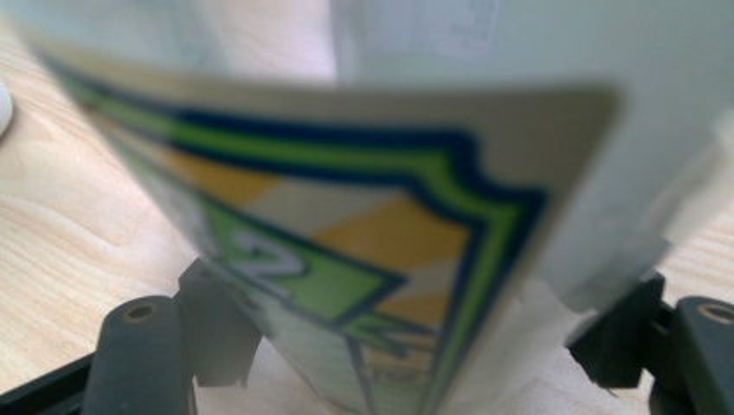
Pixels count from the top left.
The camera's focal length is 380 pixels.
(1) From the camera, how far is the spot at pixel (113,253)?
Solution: 14.1cm
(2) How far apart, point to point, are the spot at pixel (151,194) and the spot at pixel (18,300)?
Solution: 5.5cm
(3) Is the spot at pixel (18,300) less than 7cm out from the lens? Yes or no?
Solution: No
